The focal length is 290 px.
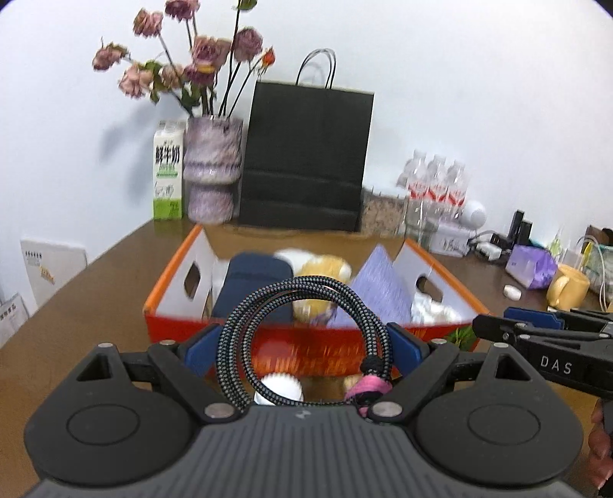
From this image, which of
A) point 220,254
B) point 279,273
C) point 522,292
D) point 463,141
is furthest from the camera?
point 463,141

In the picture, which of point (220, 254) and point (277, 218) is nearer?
point (220, 254)

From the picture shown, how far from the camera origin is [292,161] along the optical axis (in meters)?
0.580

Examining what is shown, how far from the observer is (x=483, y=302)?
1.407 feet

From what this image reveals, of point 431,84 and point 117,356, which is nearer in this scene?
point 117,356

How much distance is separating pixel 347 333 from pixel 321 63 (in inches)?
25.40

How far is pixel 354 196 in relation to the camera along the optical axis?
603 millimetres

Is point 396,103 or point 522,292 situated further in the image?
point 396,103

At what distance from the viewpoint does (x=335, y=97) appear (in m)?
0.529

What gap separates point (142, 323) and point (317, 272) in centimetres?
21.8

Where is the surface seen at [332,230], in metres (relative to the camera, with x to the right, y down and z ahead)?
(0.061, -0.057, 0.629)

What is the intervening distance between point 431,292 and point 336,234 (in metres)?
0.167

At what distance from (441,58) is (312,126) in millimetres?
436

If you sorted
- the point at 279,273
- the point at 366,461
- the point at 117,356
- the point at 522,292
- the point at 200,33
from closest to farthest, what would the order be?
the point at 366,461
the point at 117,356
the point at 279,273
the point at 522,292
the point at 200,33

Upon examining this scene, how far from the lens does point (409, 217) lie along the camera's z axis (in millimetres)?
628

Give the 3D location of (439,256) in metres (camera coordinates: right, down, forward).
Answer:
(0.313, 0.000, 0.615)

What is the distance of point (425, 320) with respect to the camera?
0.308m

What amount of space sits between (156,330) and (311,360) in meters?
0.132

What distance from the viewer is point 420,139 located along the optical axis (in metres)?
0.661

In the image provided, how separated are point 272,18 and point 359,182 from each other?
487 mm

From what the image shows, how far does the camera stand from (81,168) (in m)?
0.659

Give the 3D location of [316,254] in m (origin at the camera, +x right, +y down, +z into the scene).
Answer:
(0.018, -0.003, 0.444)

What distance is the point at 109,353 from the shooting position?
77 millimetres
